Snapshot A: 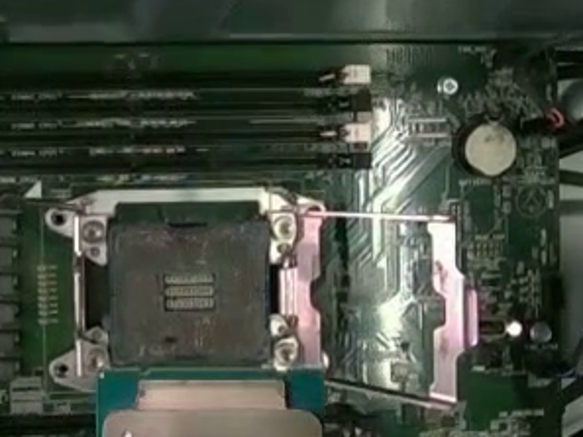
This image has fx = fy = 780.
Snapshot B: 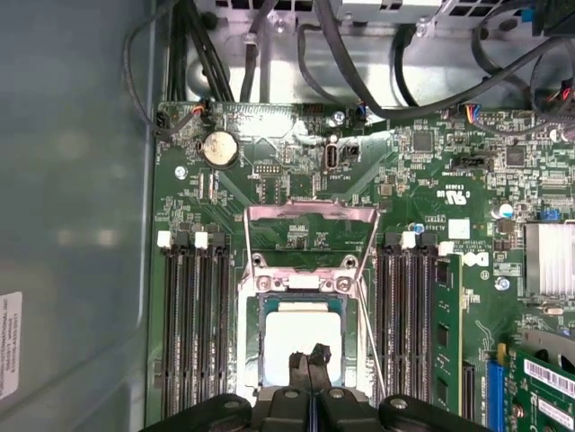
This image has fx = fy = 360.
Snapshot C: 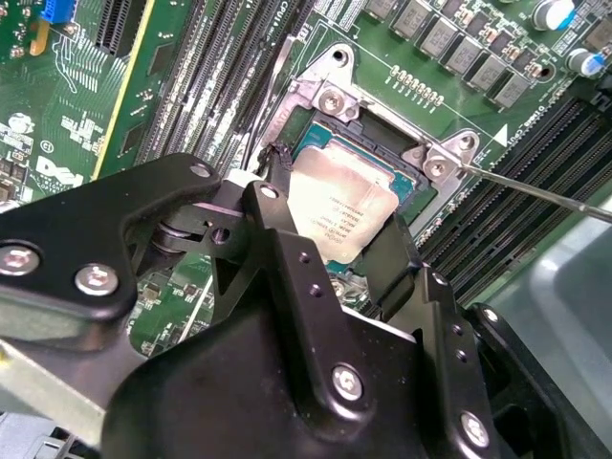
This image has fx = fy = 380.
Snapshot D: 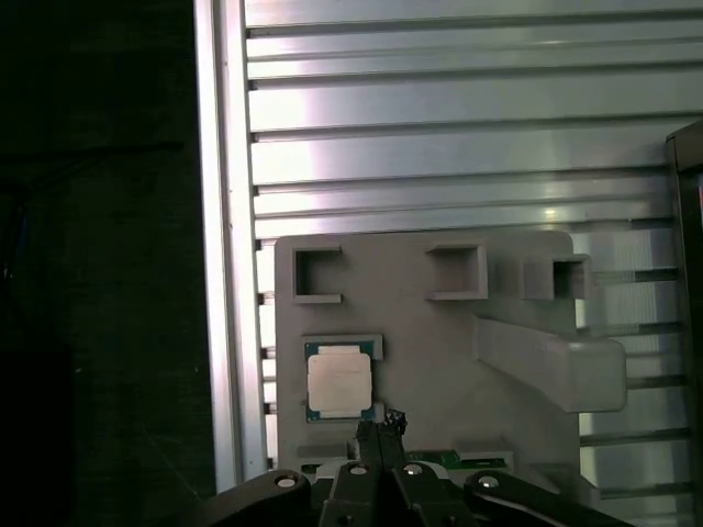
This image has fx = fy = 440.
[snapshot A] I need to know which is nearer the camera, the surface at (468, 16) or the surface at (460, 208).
the surface at (468, 16)
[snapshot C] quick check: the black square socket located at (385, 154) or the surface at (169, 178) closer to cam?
the surface at (169, 178)
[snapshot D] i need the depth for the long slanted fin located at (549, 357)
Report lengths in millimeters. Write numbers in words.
one hundred eighty-five millimetres
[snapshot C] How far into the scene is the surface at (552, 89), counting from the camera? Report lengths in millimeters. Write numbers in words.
one hundred thirty millimetres
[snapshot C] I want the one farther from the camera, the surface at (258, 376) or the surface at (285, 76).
the surface at (285, 76)
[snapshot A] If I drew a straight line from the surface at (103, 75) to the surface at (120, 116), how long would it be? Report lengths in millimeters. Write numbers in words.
sixteen millimetres
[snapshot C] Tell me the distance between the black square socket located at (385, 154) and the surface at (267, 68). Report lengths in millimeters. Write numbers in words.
fifty-three millimetres
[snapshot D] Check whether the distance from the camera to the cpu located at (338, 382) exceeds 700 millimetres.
no
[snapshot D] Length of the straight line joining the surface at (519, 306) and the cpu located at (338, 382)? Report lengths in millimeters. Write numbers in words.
one hundred forty-one millimetres
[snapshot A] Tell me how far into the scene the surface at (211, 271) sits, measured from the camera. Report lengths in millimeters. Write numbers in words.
two hundred eighty-seven millimetres
